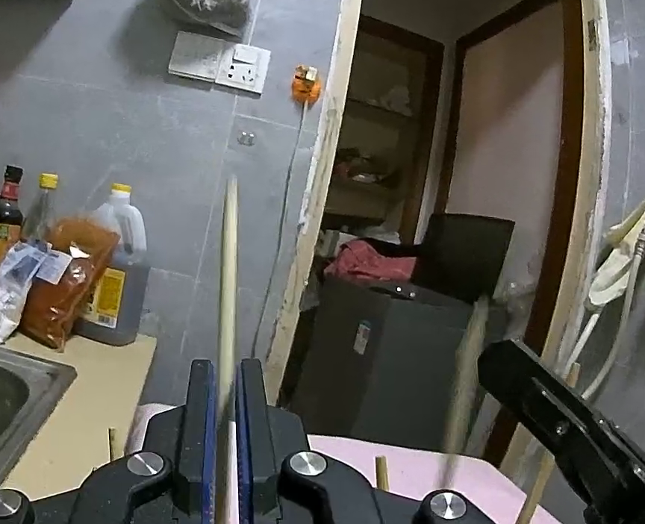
**Which would the camera see as farther away: point (184, 449) or point (53, 98)?**
point (53, 98)

**Estimate the distance between the camera and point (383, 439). A rough figure will do.**
approximately 132 centimeters

**Need to know the nearer one: point (422, 423) or point (14, 328).**
point (14, 328)

**Which is at less depth: point (178, 62) or point (365, 513)?**
point (365, 513)

**Quick check: how far is point (422, 423) from point (53, 98)? A rough figure will do.**
approximately 131 centimeters

**I'd like to know the distance between point (184, 449) and point (365, 513). A rough figure will do.**
approximately 4 centimeters

